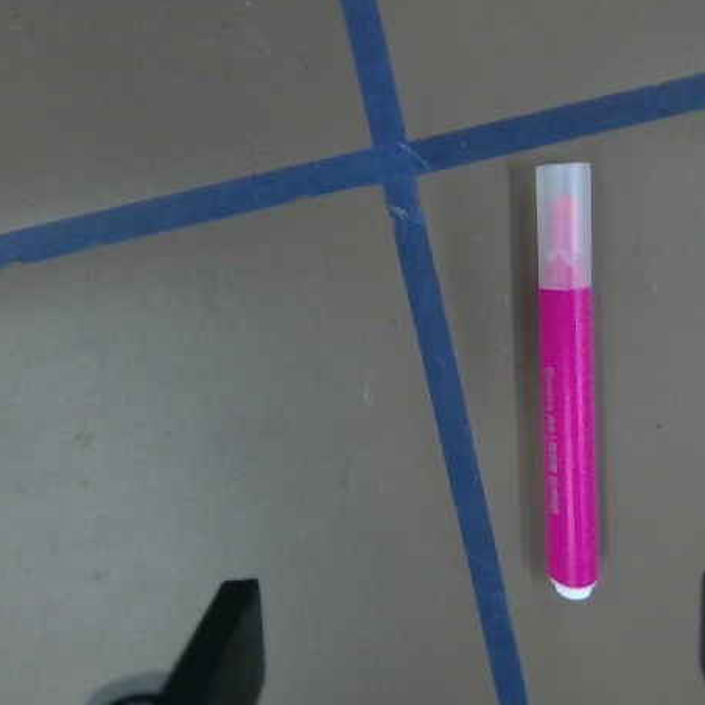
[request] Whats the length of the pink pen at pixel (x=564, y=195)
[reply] It measures roughly 5.2 inches.
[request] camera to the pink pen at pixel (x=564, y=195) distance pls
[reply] It's roughly 8.0 inches from the lens.
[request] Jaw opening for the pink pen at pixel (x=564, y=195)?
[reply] Looks like 0.6 inches.
